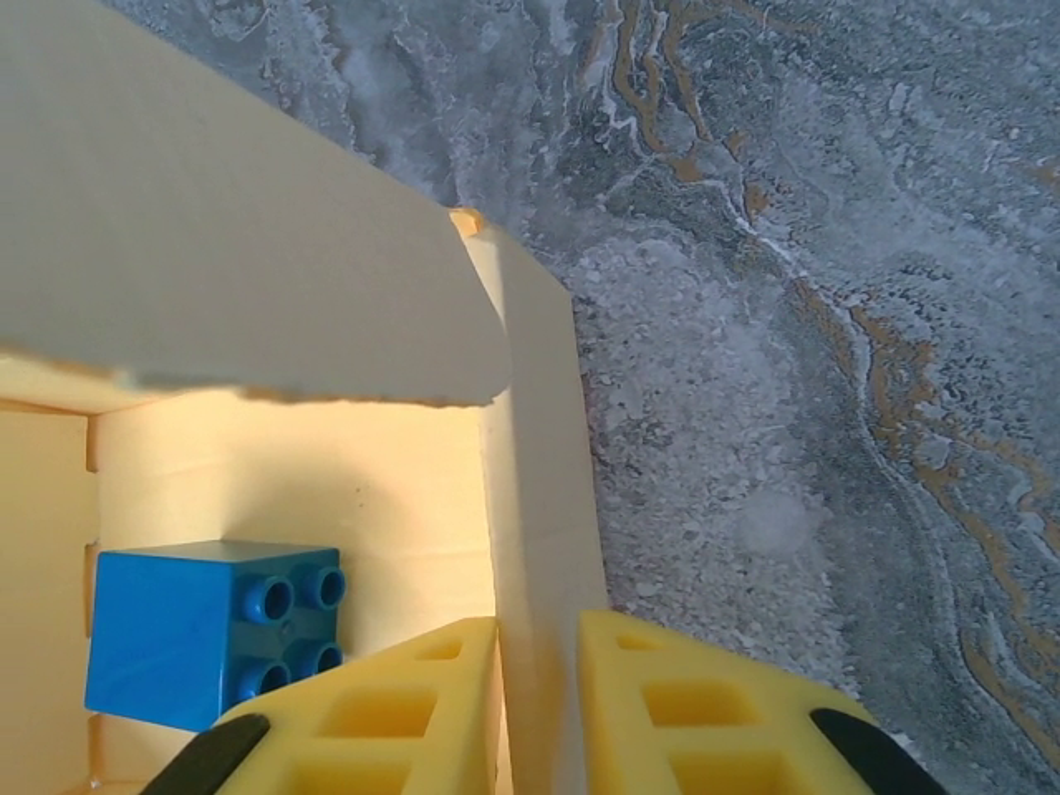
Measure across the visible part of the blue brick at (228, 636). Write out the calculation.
Physical size ≈ 4.8 cm
Endpoints: (92, 630), (336, 642)
Size in pixels = sqrt((336 - 92)^2 + (642 - 630)^2) = 244 px
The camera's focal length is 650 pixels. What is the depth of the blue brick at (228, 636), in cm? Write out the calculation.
Depth = focal length * physical size / size in pixels = 650 * 4.8 / 244 = 12.8 cm
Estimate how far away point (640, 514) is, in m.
0.126
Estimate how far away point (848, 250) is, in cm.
11.6
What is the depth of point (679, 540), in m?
0.123
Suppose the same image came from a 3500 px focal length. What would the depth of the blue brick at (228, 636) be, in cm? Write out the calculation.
Depth = focal length * physical size / size in pixels = 3500 * 4.8 / 244 = 68.9 cm
